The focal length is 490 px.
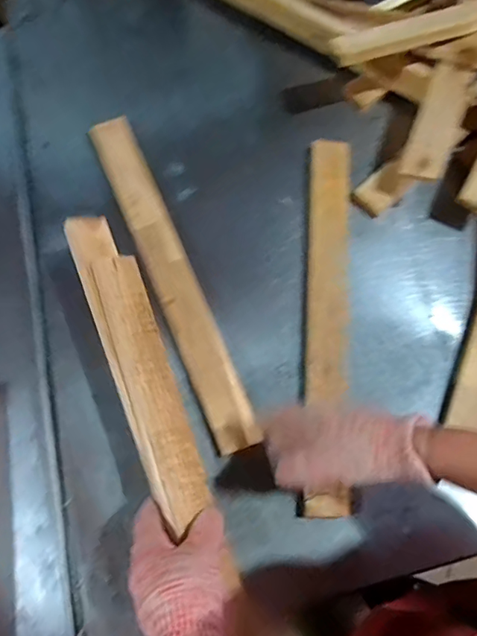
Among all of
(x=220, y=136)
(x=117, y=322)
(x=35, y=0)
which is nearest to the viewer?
(x=117, y=322)

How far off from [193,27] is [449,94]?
0.440 meters

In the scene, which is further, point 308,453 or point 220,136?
point 220,136

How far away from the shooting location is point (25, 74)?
768 mm

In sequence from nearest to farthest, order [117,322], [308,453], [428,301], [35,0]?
1. [308,453]
2. [117,322]
3. [428,301]
4. [35,0]

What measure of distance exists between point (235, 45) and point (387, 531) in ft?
2.473

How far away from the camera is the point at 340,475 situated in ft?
1.426

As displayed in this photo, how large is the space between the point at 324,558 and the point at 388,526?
81 mm

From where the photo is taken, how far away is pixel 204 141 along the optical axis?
0.744 meters

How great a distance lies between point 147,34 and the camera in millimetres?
829

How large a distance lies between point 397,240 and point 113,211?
1.317 feet

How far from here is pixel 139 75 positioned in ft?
2.611

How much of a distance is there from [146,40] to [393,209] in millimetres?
501

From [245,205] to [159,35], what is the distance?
14.37 inches

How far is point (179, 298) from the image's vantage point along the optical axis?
0.632 m

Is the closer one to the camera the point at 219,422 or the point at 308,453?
the point at 308,453

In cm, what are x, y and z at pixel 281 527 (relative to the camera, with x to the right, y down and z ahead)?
(4.9, 23.8, 56.0)

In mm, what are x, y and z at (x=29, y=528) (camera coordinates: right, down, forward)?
(-235, 237, 555)

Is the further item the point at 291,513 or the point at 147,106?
the point at 147,106

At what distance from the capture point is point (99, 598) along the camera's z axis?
527 mm

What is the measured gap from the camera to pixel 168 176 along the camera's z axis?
714 millimetres

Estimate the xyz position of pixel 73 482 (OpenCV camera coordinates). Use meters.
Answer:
(-0.192, 0.192, 0.572)

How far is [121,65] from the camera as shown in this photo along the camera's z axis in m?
0.797
